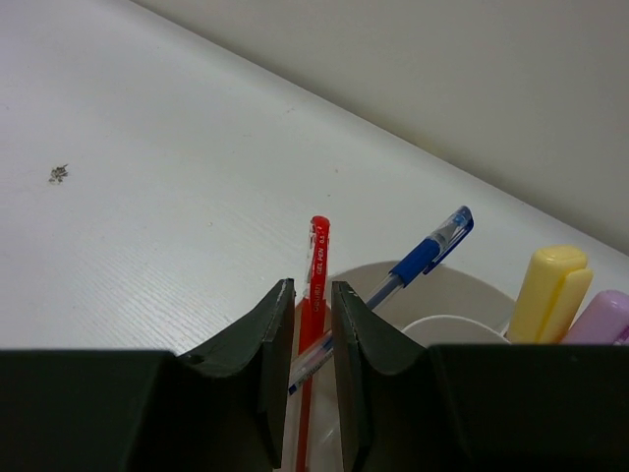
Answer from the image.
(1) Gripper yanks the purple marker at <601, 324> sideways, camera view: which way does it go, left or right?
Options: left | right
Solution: left
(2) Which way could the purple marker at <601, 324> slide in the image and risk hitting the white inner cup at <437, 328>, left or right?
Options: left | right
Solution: left
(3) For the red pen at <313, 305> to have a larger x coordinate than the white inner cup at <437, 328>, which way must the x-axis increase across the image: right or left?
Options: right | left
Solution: left
